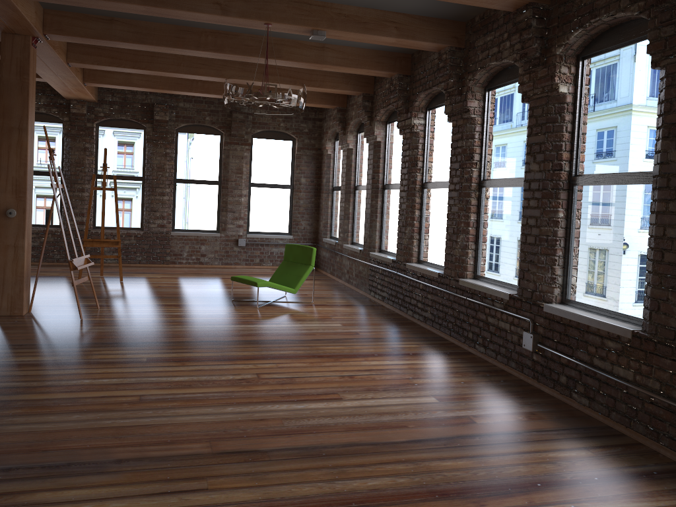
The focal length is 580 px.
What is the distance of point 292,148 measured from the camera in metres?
12.3

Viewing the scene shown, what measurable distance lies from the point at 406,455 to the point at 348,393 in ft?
3.62

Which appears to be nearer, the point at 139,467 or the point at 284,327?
the point at 139,467

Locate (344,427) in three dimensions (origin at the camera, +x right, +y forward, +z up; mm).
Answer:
(40, 3731, -1282)

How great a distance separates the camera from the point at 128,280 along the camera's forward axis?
944 cm

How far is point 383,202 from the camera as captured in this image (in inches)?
353

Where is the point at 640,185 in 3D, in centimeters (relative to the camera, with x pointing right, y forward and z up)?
(209, 405, 29)

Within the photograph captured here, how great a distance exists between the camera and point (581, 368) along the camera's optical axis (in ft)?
14.1

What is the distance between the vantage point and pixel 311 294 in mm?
9009

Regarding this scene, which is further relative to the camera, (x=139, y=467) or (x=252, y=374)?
(x=252, y=374)

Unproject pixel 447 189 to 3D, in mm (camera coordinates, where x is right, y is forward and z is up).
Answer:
(1294, 6886, 432)

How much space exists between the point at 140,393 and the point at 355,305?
4.35m

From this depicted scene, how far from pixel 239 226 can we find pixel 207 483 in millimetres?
9178

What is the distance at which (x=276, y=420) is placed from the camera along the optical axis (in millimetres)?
3797

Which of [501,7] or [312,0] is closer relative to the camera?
[501,7]

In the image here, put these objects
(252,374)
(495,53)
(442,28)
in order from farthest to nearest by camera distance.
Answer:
(442,28), (495,53), (252,374)

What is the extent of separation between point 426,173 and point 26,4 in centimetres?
479

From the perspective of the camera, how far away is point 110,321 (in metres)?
6.45

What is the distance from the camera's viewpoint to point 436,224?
714 cm

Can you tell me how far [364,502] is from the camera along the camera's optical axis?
9.20 ft

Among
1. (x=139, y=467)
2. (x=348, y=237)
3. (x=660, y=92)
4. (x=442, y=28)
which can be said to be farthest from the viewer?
(x=348, y=237)

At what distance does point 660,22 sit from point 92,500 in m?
4.12

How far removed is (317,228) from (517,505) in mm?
9668
